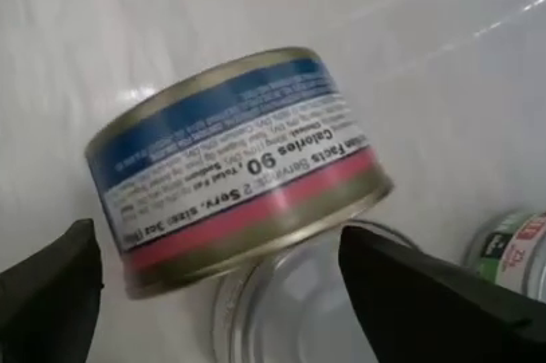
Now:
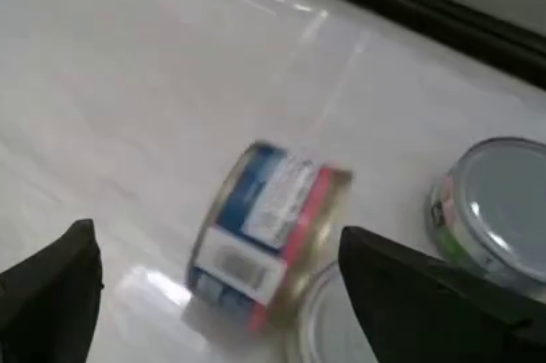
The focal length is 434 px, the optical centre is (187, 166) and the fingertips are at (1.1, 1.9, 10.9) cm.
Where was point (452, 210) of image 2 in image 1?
[519, 252]
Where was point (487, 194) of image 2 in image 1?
out of view
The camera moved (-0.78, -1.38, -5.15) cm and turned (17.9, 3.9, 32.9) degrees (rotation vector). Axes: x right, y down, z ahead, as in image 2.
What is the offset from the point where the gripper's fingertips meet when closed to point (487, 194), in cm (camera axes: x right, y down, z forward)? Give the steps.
Match in image 1: out of view, so can't triangulate
Depth ≈ 21.9 cm
Right of the camera ≈ 15.3 cm
Down from the camera ≈ 1.4 cm
From the fingertips = (right, down, depth) − fingertips = (15.3, 1.4, 21.9) − (1.1, 1.9, 10.9) = (14.2, -0.5, 11.0) cm
Between the fingers? no
